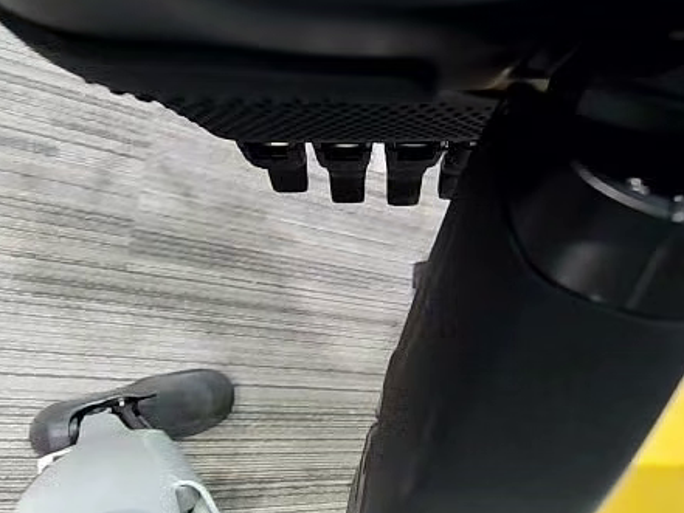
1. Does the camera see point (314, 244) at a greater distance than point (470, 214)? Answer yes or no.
Yes.
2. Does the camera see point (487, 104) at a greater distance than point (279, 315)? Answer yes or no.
No.
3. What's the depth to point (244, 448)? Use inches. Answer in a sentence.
The scene depth at point (244, 448) is 21.3 inches.
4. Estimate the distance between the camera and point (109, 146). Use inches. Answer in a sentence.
In camera coordinates, point (109, 146) has a depth of 21.0 inches.
